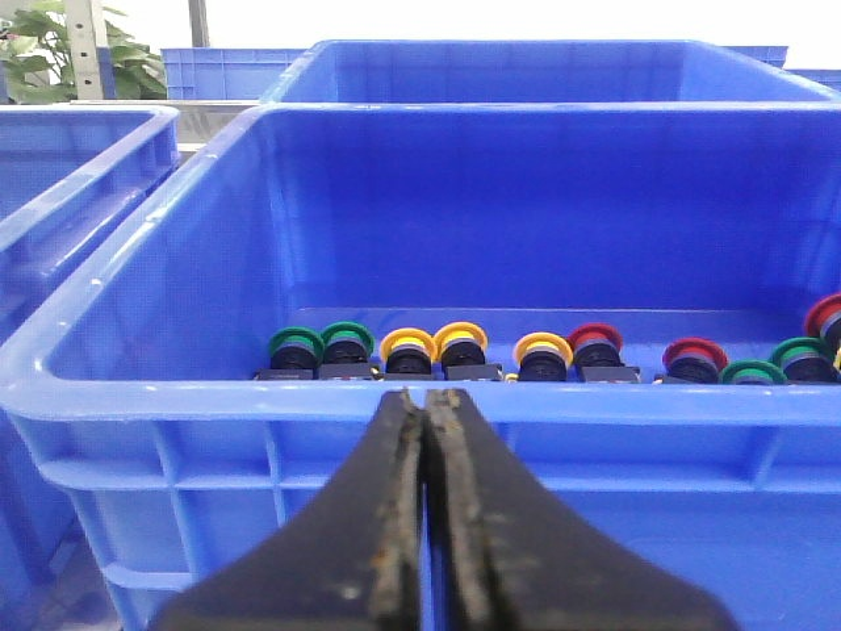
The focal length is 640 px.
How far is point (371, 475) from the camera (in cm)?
9.1
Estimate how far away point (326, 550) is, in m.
0.070
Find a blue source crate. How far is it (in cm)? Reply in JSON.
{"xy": [200, 72], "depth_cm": 143.0}
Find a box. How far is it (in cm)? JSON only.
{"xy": [337, 71], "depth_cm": 75.2}
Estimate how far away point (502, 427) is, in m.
0.178
